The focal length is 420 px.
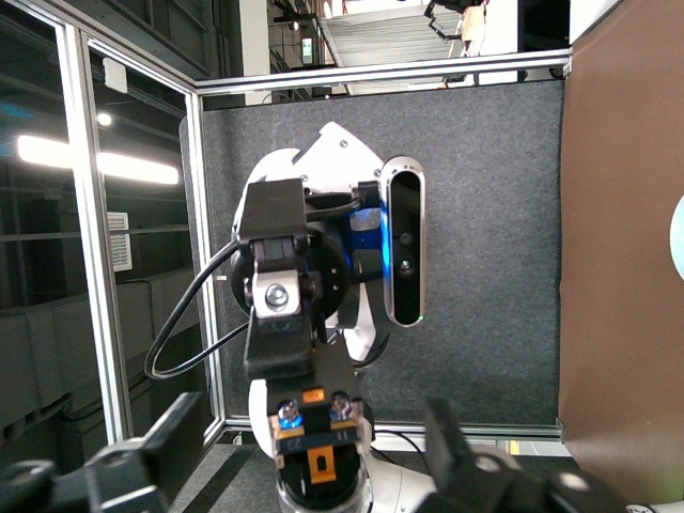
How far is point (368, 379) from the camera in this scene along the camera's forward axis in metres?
1.480

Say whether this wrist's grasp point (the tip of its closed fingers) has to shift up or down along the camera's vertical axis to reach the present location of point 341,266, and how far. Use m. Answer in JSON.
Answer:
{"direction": "up", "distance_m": 0.055}

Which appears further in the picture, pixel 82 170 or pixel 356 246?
pixel 82 170

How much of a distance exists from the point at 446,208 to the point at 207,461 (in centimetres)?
117.9

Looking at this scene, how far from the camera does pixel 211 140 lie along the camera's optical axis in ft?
4.932

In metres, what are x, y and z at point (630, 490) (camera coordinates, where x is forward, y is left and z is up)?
(0.932, -0.648, -0.526)

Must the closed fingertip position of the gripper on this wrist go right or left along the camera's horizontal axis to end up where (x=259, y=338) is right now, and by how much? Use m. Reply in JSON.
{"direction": "left", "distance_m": 0.021}

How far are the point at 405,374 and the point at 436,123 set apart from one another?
866 millimetres

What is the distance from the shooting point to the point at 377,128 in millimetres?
1401

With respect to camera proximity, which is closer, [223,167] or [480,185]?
[480,185]

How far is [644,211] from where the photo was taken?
33.46 inches

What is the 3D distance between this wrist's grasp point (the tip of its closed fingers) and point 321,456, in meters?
0.020

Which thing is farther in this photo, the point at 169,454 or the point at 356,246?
the point at 356,246

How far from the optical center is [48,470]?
109 mm

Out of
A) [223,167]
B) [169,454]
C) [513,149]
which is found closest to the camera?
[169,454]

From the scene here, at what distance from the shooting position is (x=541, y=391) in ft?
4.512

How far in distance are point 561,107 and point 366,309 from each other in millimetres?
1259

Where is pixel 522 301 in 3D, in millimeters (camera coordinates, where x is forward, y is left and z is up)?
(1364, -587, -143)

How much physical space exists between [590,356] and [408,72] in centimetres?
98.6

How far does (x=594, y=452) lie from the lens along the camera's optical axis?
109.7 centimetres

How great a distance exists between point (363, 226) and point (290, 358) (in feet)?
0.455

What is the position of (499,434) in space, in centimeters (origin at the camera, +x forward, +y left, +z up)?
(133.8, -50.5, -57.3)

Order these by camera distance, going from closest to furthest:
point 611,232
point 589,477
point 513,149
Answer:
point 589,477 < point 611,232 < point 513,149

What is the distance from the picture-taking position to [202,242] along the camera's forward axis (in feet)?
4.795

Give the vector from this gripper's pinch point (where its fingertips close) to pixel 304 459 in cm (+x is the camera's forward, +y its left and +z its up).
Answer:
(0.2, 0.6, -2.1)

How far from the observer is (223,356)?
154.2cm

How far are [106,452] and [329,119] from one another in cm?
141.7
